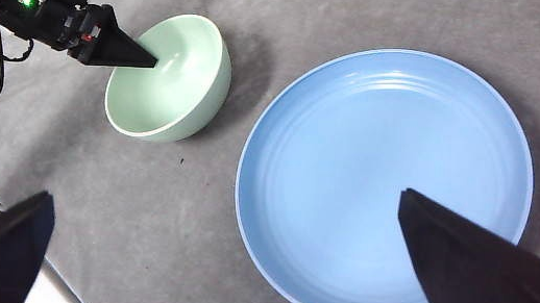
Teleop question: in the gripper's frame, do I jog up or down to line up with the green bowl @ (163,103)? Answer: To aim directly at the green bowl @ (163,103), the end effector must shift, in its own frame, down.
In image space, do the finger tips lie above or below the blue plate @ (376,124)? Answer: In the picture, the finger tips are below the blue plate @ (376,124).
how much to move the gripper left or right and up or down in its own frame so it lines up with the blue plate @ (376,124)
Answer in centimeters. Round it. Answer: Move 11 centimeters to the right and 8 centimeters down.
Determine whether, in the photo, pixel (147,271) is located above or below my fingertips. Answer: In the photo, pixel (147,271) is below the fingertips.
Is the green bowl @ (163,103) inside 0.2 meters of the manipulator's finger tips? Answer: no
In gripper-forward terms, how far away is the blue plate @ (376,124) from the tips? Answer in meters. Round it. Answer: Looks like 0.22 meters.
